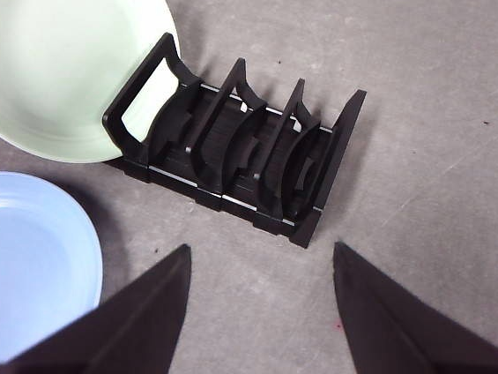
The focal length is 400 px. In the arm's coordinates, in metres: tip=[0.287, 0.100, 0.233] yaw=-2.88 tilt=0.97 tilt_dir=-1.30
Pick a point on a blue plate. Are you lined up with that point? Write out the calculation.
Blue plate: at (26, 255)
Spot straight below the gripper: (265, 359)
Offset right in the picture ≈ -0.188 m
Offset up in the picture ≈ 0.070 m
Picture right, in the arm's axes = (cos(yaw), sin(yaw)) = (cos(-2.88), sin(-2.88)) = (-0.966, -0.259)
Picture up, in the arm's axes = (-sin(yaw), cos(yaw)) = (0.259, -0.966)
Move = offset right × picture right + offset up × picture up = -0.188 × (-0.966, -0.259) + 0.070 × (0.259, -0.966) = (0.200, -0.019) m
Target = tip + move = (0.287, 0.100) + (0.200, -0.019) = (0.487, 0.081) m
Length of the move = √(0.200² + (-0.019)²) = 0.201 m
Lined up (within 0.02 m)? 0.201 ≥ 0.02, so no
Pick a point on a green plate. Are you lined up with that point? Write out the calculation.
Green plate: at (56, 48)
Spot straight below the gripper: (265, 359)
Offset right in the picture ≈ -0.172 m
Offset up in the picture ≈ 0.217 m
Picture right, in the arm's axes = (cos(yaw), sin(yaw)) = (cos(-2.88), sin(-2.88)) = (-0.966, -0.259)
Picture up, in the arm's axes = (-sin(yaw), cos(yaw)) = (0.259, -0.966)
Move = offset right × picture right + offset up × picture up = -0.172 × (-0.966, -0.259) + 0.217 × (0.259, -0.966) = (0.222, -0.165) m
Target = tip + move = (0.287, 0.100) + (0.222, -0.165) = (0.509, -0.065) m
Length of the move = √(0.222² + (-0.165)²) = 0.277 m
Lined up (within 0.02 m)? 0.277 ≥ 0.02, so no
